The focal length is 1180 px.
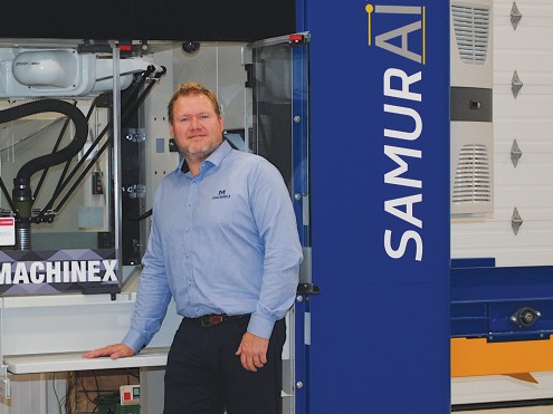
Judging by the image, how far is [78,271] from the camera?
13.7ft

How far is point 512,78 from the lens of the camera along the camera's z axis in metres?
7.95

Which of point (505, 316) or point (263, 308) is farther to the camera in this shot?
point (505, 316)

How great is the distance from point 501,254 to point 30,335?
4519mm

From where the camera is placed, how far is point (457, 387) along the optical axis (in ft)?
25.5

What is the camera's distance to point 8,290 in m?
4.06

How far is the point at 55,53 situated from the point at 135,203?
0.90 metres

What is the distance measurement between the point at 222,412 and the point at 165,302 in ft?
1.46

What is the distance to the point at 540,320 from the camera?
5.09 meters

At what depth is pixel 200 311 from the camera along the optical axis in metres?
3.92

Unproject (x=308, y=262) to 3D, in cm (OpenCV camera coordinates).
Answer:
(12, 20, 420)

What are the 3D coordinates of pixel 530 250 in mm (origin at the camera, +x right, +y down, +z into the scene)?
(1718, 295, 7997)

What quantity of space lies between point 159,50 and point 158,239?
0.89 meters

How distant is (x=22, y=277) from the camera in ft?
13.4

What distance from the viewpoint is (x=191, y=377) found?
12.8 ft

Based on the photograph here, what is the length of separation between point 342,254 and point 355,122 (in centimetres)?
48

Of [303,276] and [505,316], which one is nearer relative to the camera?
[303,276]

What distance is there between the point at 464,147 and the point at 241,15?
1.21m

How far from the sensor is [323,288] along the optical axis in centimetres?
421

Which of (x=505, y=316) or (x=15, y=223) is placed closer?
(x=15, y=223)

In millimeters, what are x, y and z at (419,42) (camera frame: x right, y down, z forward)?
(517, -594, 4298)
